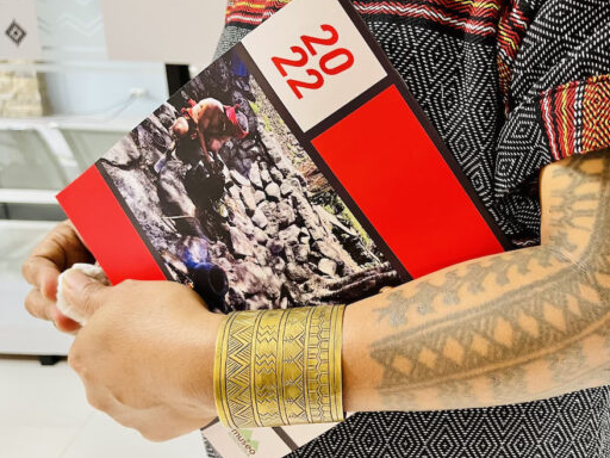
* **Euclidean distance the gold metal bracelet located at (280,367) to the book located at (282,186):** 113mm.
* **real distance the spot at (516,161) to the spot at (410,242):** 88mm.
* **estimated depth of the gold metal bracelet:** 517mm.
